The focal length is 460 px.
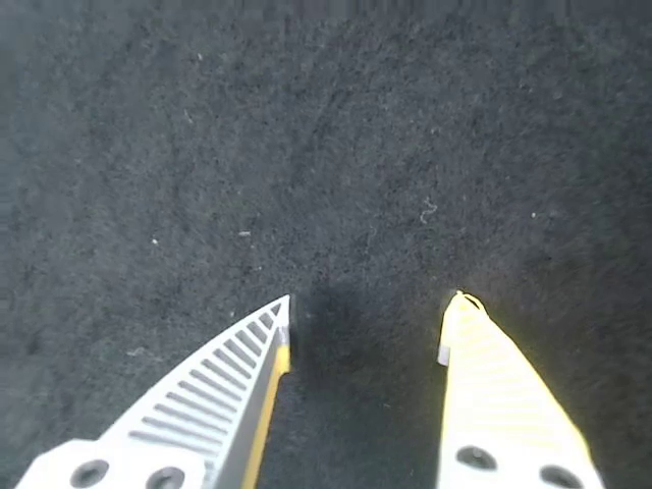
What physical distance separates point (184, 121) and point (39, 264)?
6.7 centimetres

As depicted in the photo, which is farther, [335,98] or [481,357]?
[335,98]

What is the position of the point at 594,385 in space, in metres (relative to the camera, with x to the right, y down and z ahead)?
(0.080, 0.042, 0.133)

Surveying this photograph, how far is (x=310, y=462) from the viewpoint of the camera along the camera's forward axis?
14.3 cm

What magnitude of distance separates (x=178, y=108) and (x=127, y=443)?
9.9cm

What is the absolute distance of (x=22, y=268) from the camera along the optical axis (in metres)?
0.151

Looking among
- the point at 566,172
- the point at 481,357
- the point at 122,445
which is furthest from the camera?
the point at 566,172

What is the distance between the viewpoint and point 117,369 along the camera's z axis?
0.149m

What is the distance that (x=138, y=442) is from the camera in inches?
3.09

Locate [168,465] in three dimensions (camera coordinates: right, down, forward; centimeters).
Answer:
(-2.3, 3.5, 7.2)

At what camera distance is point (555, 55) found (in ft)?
0.430

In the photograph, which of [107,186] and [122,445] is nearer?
[122,445]

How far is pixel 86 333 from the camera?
15.0 cm

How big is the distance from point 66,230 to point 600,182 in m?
0.161

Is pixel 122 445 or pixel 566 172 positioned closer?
pixel 122 445

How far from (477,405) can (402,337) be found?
50 mm

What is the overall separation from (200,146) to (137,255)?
0.040 meters

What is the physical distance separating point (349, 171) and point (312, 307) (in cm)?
4.3

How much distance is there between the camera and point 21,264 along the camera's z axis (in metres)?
0.151

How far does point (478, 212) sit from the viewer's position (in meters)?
0.135

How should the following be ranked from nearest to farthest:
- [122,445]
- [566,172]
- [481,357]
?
1. [122,445]
2. [481,357]
3. [566,172]

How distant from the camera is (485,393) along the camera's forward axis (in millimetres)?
92

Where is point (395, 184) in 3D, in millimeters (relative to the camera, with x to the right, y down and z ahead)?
(24, -16, 137)
